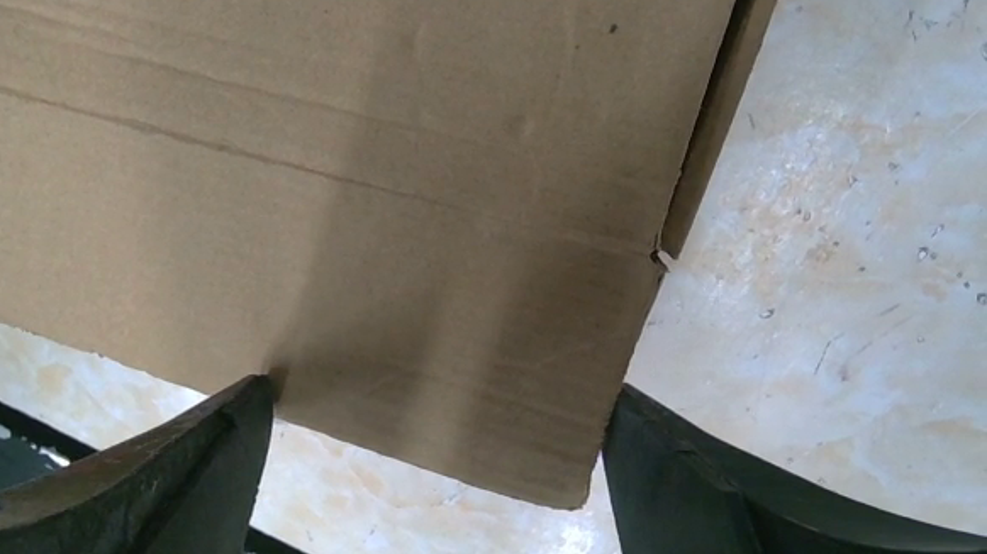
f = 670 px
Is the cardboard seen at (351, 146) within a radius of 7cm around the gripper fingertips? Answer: yes
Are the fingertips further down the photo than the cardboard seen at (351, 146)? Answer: yes
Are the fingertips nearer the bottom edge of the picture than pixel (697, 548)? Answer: no
